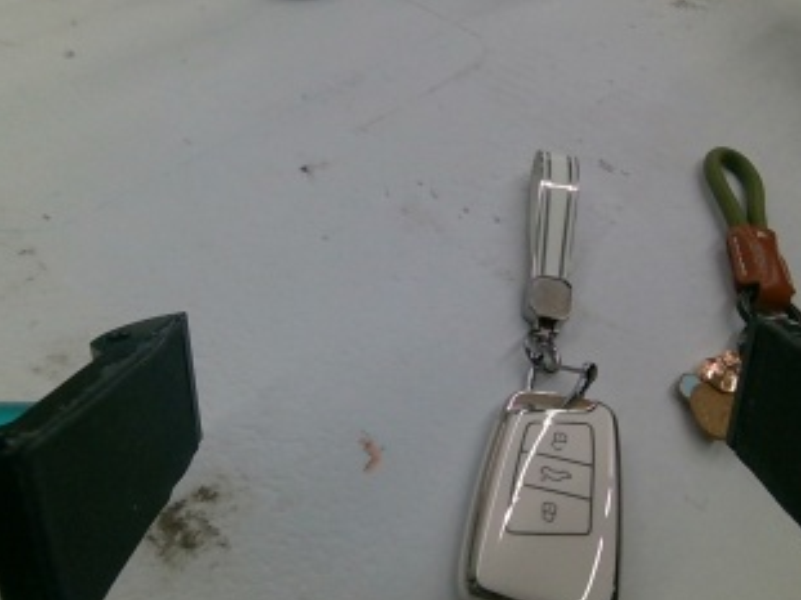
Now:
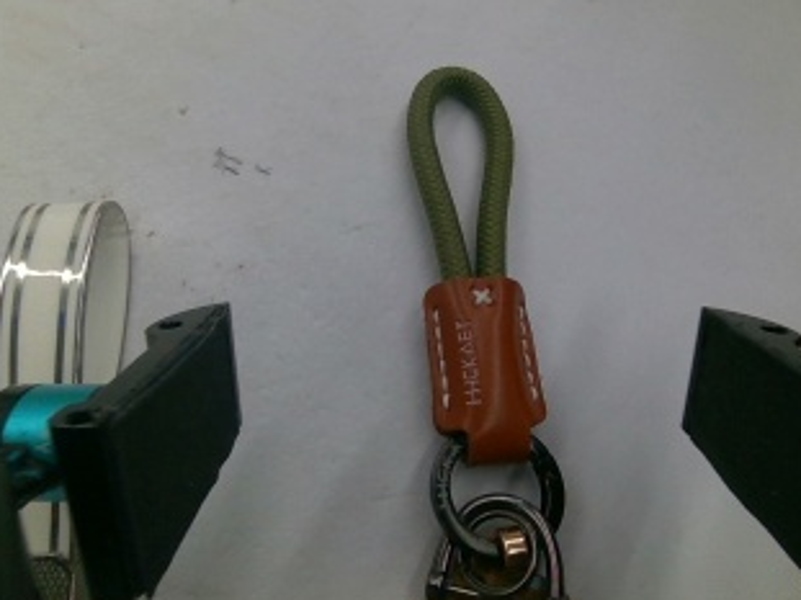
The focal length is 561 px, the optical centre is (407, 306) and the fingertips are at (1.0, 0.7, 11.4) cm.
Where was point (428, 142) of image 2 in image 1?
[720, 178]
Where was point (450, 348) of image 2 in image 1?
[745, 252]
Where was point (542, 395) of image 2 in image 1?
[792, 284]
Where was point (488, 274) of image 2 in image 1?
[758, 227]
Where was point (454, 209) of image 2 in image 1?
[735, 204]
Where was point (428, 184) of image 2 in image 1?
[720, 194]
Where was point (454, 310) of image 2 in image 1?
[746, 238]
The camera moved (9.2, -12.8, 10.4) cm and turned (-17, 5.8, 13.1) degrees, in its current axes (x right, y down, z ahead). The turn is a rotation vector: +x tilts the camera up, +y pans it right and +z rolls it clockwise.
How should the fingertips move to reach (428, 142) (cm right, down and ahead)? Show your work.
Match in image 1: (720, 178)
Lens distortion: small
Corrected for the turn = (720, 178) rotated by (17, -5.8, -13.1) degrees = (627, -74)
Parallax in y = -74 − 142 = -216 px
Pixels from centre = -74 − 306 = -380 px
Depth = (focal length × move down − pixels from centre × move ahead) ÷ parallax = (561 × (-12.8) − (-380) × 10.4) ÷ (-216) = (-7180.8 − (-3952)) ÷ (-216) = -3228.8 ÷ (-216) = 14.9 cm
Right of the camera = (x − centre x) × depth ÷ focal length = (428 − 407) × 14.9 ÷ 561 = 0.6 cm
Down from the camera = (y − centre y) × depth ÷ focal length = (142 − 306) × 14.9 ÷ 561 = -4.4 cm
Offset = (right, down, depth) − fingertips = (0.6, -4.4, 14.9) − (1.0, 0.7, 11.4) = (-0.4, -5.1, 3.5) cm
If I closed now, would that point be between the fingertips? no
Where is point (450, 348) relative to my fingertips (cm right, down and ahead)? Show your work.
Match in image 1: (745, 252)
Lens distortion: small
Corrected for the turn = (745, 252) rotated by (17, -5.8, -13.1) degrees = (659, 8)
Parallax in y = 8 − 348 = -340 px
Pixels from centre = 8 − 306 = -298 px
Depth = (focal length × move down − pixels from centre × move ahead) ÷ parallax = (561 × (-12.8) − (-298) × 10.4) ÷ (-340) = (-7180.8 − (-3099.2)) ÷ (-340) = -4081.6 ÷ (-340) = 12.0 cm
Right of the camera = (x − centre x) × depth ÷ focal length = (450 − 407) × 12.0 ÷ 561 = 0.9 cm
Down from the camera = (y − centre y) × depth ÷ focal length = (348 − 306) × 12.0 ÷ 561 = 0.9 cm
Offset = (right, down, depth) − fingertips = (0.9, 0.9, 12.0) − (1.0, 0.7, 11.4) = (-0.1, 0.2, 0.6) cm
If I closed now, would that point be between the fingertips? maybe
